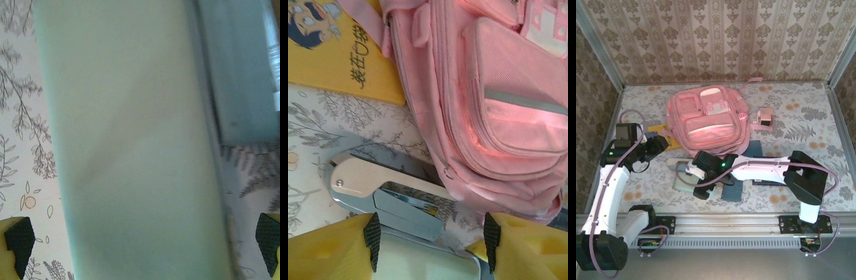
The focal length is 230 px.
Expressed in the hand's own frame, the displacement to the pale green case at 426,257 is 0 cm left, 15 cm down and 10 cm forward.
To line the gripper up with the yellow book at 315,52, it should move 11 cm left and 5 cm up.
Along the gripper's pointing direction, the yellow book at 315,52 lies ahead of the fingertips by 16 cm.
